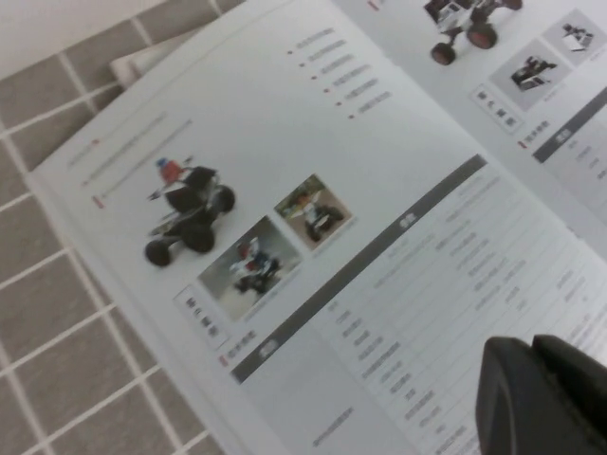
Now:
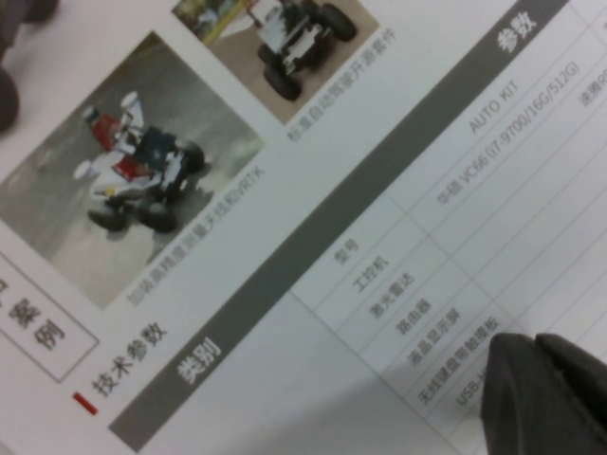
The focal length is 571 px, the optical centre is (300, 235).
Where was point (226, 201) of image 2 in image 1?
[286, 281]
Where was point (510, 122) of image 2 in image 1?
[397, 260]
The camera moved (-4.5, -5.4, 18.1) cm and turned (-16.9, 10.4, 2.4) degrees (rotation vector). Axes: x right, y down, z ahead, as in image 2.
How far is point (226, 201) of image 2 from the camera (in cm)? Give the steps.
Match in image 1: (286, 281)
Lens distortion: small
Without the rotation = (286, 281) rotated by (16.9, -10.4, -2.4) degrees = (177, 112)
Disparity in y = 112 - 201 = -89 px
Pixels from centre = 112 - 235 = -123 px
Depth = (focal length · move down - pixels from centre · move ahead) / disparity = (571 · (-5.4) - (-123) · 18.1) / (-89) = (-3083.4 - (-2226.3)) / (-89) = -857.1 / (-89) = 9.6 cm
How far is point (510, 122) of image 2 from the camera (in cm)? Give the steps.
Match in image 1: (397, 260)
Lens distortion: small
Without the rotation = (397, 260) rotated by (16.9, -10.4, -2.4) degrees = (290, 87)
Disparity in x = 290 - 510 = -220 px
Pixels from centre = 290 - 300 = -10 px
Depth = (focal length · move right - pixels from centre · move ahead) / disparity = (571 · (-4.5) - (-10) · 18.1) / (-220) = (-2569.5 - (-181)) / (-220) = -2388.5 / (-220) = 10.9 cm
